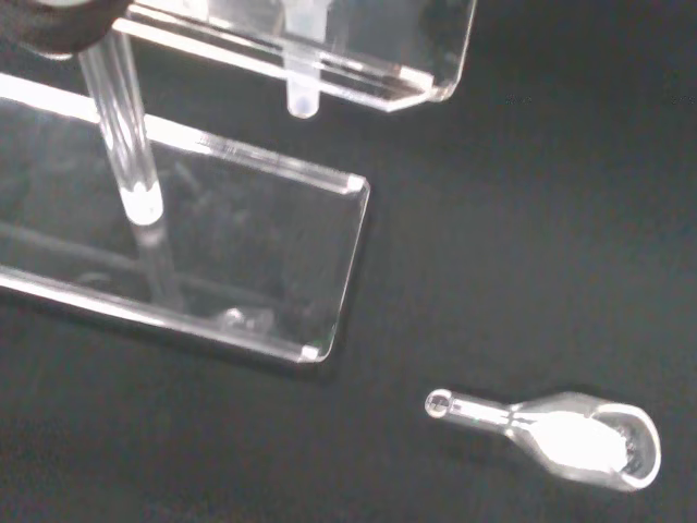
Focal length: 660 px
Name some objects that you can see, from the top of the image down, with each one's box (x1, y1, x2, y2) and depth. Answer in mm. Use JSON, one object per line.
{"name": "clear acrylic rack", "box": [0, 0, 476, 363], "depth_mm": 315}
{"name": "translucent plastic tube", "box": [80, 31, 163, 226], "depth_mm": 221}

